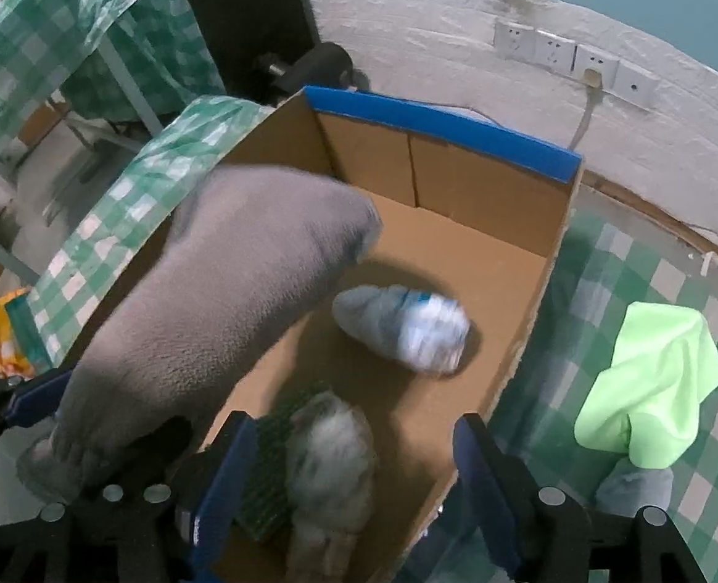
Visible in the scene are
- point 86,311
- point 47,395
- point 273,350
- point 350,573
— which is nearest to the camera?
point 47,395

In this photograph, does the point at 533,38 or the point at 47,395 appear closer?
the point at 47,395

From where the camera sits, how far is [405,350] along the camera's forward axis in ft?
0.729

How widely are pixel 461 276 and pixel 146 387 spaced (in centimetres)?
23.7

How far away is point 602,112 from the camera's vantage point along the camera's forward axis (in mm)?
594

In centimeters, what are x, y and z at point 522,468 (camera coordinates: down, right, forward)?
(4.2, 4.0, 7.9)

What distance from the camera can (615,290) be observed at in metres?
0.241

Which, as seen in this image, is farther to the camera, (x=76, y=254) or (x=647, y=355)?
(x=76, y=254)

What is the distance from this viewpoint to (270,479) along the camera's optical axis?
0.720 ft

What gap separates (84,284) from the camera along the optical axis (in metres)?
0.374

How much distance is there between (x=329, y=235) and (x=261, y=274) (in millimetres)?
34

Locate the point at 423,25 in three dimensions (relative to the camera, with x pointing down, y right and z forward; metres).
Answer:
(-0.597, 0.144, 0.691)

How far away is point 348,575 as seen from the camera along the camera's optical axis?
7.63 inches

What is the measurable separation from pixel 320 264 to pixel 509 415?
0.522 ft

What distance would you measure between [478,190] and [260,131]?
16.8 centimetres

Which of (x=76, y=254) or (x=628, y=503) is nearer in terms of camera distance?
(x=628, y=503)

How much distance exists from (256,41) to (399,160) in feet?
2.401

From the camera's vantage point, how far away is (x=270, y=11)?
718mm

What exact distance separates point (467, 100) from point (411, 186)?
656mm

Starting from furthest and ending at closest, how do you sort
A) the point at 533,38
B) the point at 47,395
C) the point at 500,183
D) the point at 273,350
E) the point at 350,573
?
1. the point at 533,38
2. the point at 273,350
3. the point at 500,183
4. the point at 350,573
5. the point at 47,395

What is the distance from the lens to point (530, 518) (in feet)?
0.207

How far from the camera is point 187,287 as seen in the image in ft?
0.427

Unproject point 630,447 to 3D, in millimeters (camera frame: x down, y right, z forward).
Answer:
(91, 169, 175)
